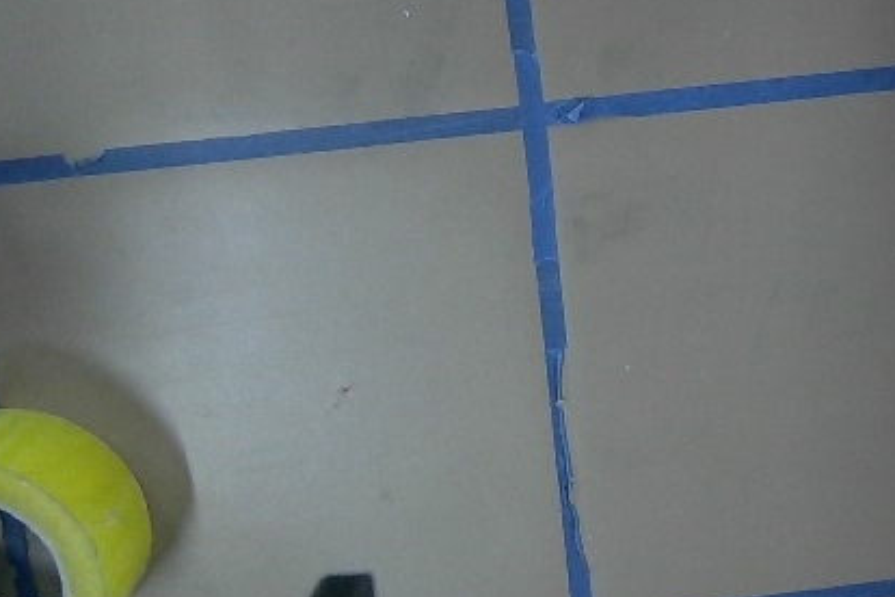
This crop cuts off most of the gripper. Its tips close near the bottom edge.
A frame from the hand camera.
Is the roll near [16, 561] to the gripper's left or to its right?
Looks like left.

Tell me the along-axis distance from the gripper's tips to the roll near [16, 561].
27.2cm or so.

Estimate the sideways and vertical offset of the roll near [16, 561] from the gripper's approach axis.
It's 27.5cm to the left and 11.9cm down in the gripper's frame.

